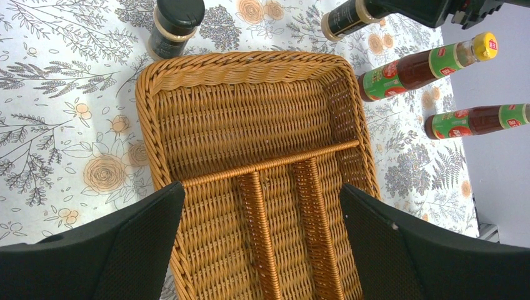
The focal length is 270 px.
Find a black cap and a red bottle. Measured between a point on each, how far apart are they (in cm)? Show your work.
Black cap: pixel (181, 12), depth ≈ 22.8 cm
Red bottle: pixel (480, 120), depth ≈ 47.5 cm
Gap across the image ≈ 46.0 cm
Depth gap = 47.5 - 22.8 = 24.7 cm
Straight-line distance = √(gap across the image² + depth gap²) = √(46.0² + 24.7²) = 52.2 cm
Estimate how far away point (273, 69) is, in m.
0.344
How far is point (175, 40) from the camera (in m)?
0.260
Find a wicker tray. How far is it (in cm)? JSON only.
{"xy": [252, 122], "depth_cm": 36.3}
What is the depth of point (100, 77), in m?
0.287
